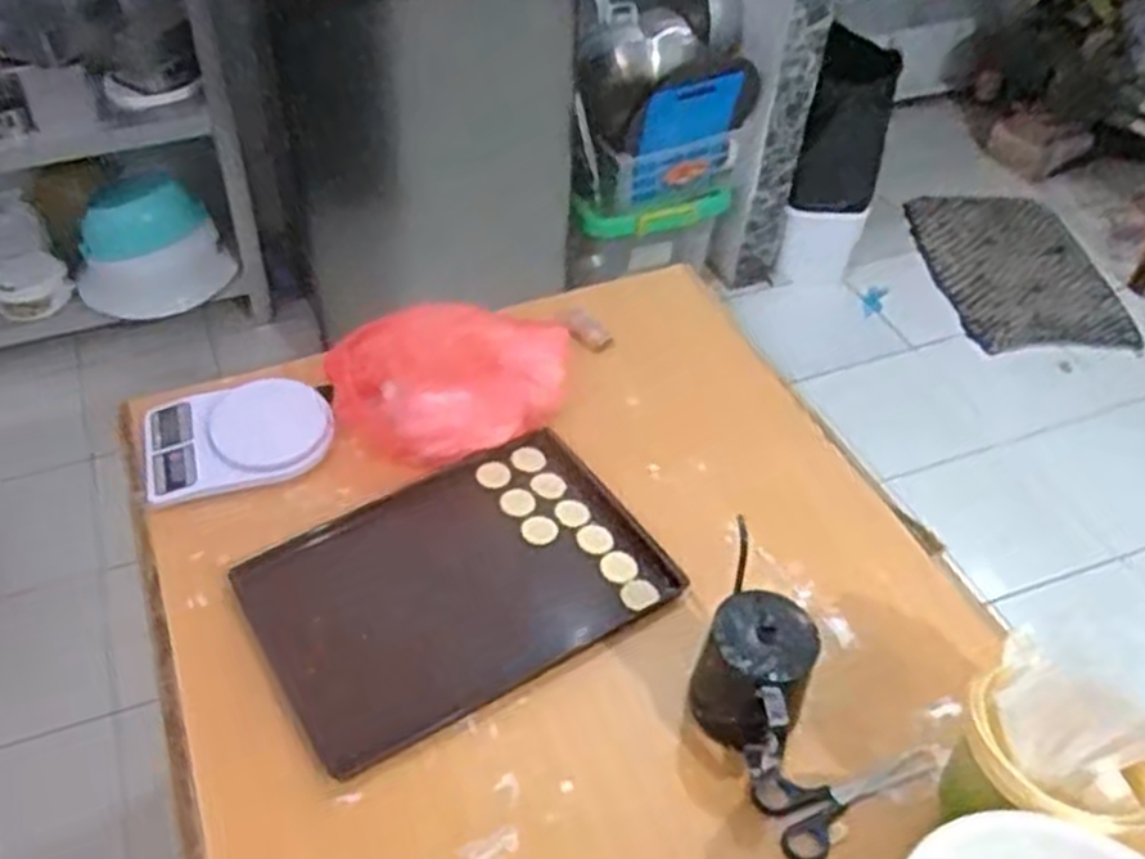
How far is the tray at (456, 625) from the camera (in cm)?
94.9
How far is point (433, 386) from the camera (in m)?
1.047
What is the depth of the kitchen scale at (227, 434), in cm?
106.5
